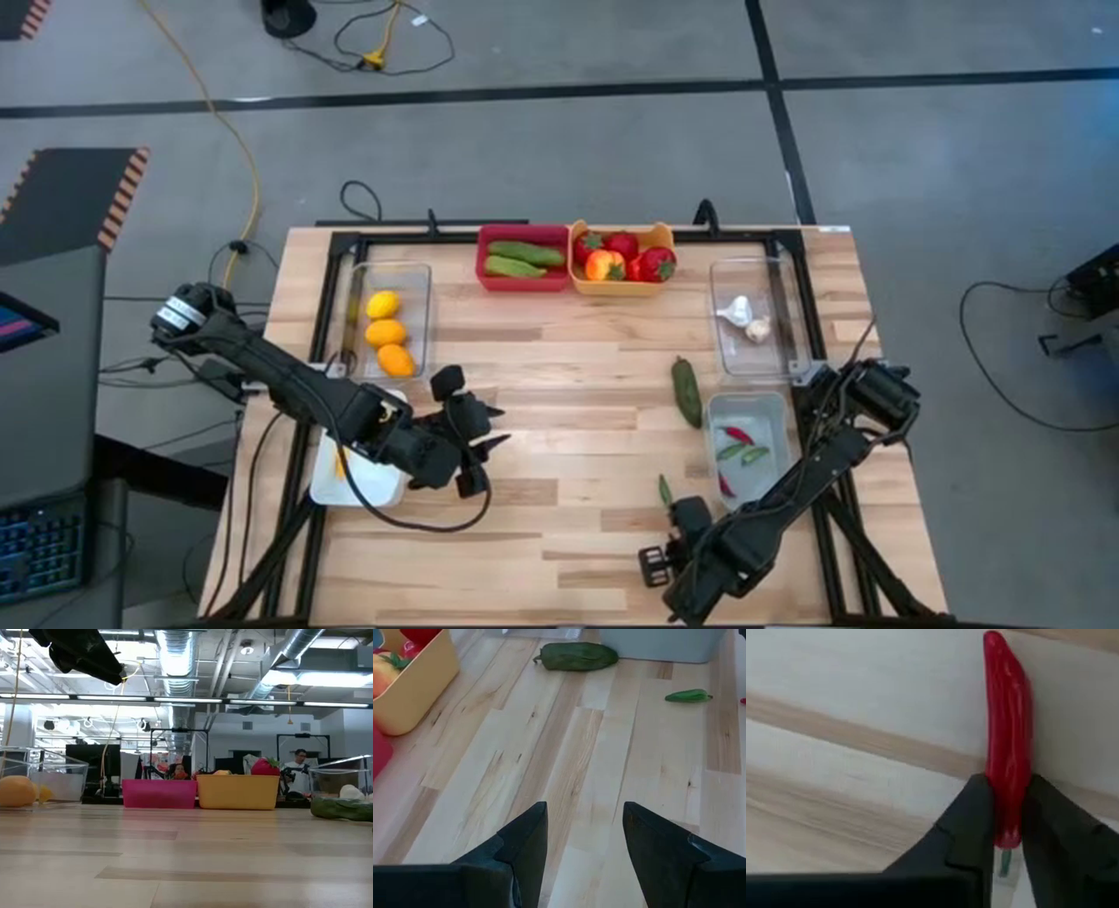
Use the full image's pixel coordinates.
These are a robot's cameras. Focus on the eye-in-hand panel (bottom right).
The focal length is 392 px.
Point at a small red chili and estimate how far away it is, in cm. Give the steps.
Position in the image: (1007, 724)
Edge pixels: (1007, 643), (1010, 847)
Size in the image = √((1010 - 1007)² + (847 - 643)²) = 204 px
Physical size ≈ 5.2 cm
Distance from the camera = focal length · physical size / size in the image = 392 · 5.2 / 204 = 10.0 cm
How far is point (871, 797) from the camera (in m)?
0.118
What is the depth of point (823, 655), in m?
0.106
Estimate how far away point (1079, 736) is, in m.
0.099
